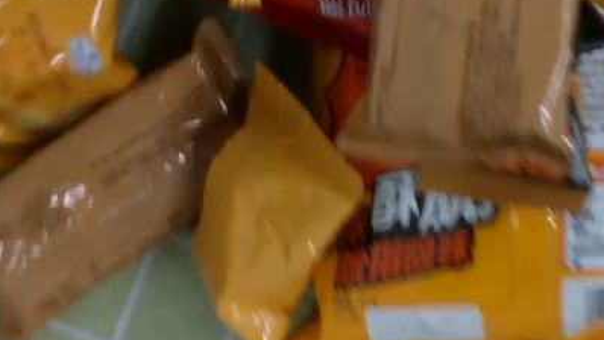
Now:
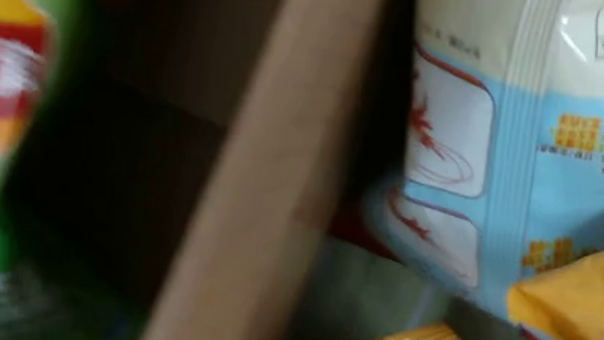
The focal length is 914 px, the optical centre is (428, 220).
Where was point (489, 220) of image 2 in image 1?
out of view
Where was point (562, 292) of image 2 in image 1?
out of view
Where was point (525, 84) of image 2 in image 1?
out of view
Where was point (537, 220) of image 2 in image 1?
out of view
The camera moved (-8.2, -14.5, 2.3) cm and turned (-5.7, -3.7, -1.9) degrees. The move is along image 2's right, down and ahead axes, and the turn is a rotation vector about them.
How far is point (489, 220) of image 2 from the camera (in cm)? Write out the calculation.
In image 1: out of view, so can't triangulate
Estimated depth: about 21.7 cm
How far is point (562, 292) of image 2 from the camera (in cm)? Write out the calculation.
In image 1: out of view, so can't triangulate
Estimated depth: about 20.0 cm
